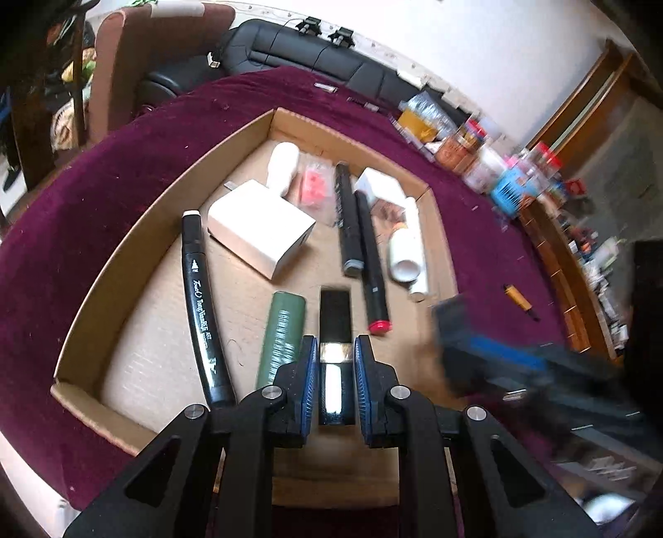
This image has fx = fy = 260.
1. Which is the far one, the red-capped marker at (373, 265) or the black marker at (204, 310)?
the red-capped marker
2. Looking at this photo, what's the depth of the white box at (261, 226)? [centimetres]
14.3 cm
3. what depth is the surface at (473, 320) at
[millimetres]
242 mm
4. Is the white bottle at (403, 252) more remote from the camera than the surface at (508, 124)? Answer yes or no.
no
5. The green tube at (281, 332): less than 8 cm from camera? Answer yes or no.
no
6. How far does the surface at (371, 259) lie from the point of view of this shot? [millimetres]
191 mm
